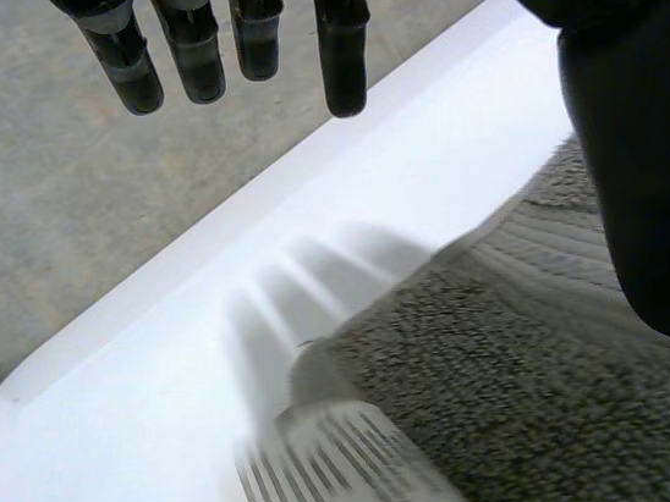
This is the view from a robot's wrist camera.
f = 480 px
Query: depth of pixel (133, 356)
(in inches)
Result: 12.8
Query: depth from camera for pixel (438, 193)
(in inches)
Result: 9.8
Query: Is the separation between pixel (176, 469) and the camera under 4 inches?
Result: no
Query: What's the distance from my viewpoint to pixel (208, 268), in inches?
Result: 14.9
Query: Give the depth of pixel (526, 50) relative to the camera. (in inches)
Result: 13.7
